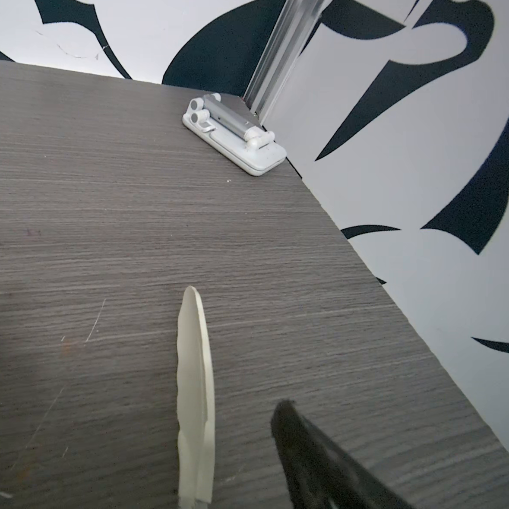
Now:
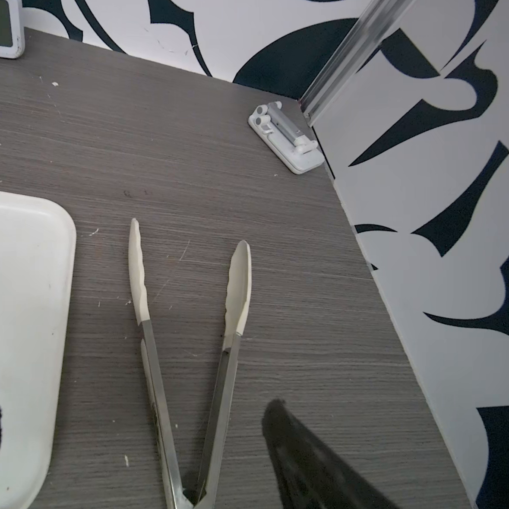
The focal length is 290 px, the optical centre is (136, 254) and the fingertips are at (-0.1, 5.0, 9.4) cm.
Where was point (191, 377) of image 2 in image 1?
out of view
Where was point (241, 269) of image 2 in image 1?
[192, 341]
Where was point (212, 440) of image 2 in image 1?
out of view
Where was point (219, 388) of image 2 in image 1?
out of view
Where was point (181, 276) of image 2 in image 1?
[90, 372]
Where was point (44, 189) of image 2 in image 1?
out of view
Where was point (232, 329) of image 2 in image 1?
[191, 483]
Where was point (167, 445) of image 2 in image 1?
out of view
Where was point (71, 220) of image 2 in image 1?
out of view
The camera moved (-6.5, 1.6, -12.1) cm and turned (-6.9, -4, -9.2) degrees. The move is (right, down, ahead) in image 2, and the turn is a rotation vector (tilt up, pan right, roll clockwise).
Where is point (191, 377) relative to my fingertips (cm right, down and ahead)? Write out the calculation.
Match in image 1: out of view, so can't triangulate
Estimated depth ≈ 23.7 cm
Right of the camera ≈ 4.5 cm
Down from the camera ≈ 9.4 cm
From the fingertips = (right, down, depth) - fingertips = (4.5, 9.4, 23.7) - (-0.1, 5.0, 9.4) = (4.6, 4.4, 14.3) cm
Between the fingers? no
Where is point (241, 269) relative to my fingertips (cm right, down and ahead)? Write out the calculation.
Match in image 1: (192, 341)
Lens distortion: small
Corrected for the turn = (192, 341) rotated by (6.9, 4, 9.2) degrees = (199, 314)
Parallax in y = 314 - 269 = 45 px
Pixels from centre = 314 - 254 = 60 px
Depth = (focal length × move down - pixels from centre × move ahead) / parallax = (290 × 1.6 - 60 × (-12.1)) / 45 = (464 - (-726)) / 45 = 1190 / 45 = 26.4 cm
Right of the camera = (x - centre x) × depth / focal length = (241 - 136) × 26.4 / 290 = 9.6 cm
Down from the camera = (y - centre y) × depth / focal length = (269 - 254) × 26.4 / 290 = 1.4 cm
From the fingertips = (right, down, depth) - fingertips = (9.6, 1.4, 26.4) - (-0.1, 5.0, 9.4) = (9.7, -3.6, 17.0) cm
Between the fingers? no
